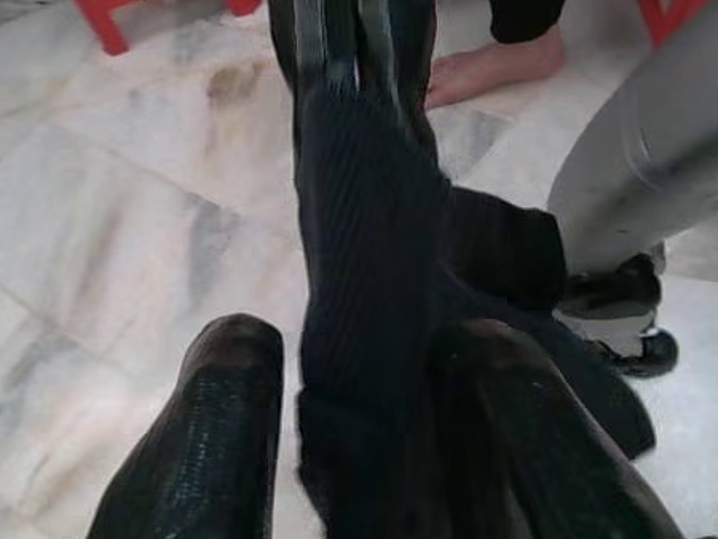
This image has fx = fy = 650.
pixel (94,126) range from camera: 116 cm.
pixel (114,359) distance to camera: 98 cm.
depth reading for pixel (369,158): 9 cm.
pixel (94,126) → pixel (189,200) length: 27 cm.
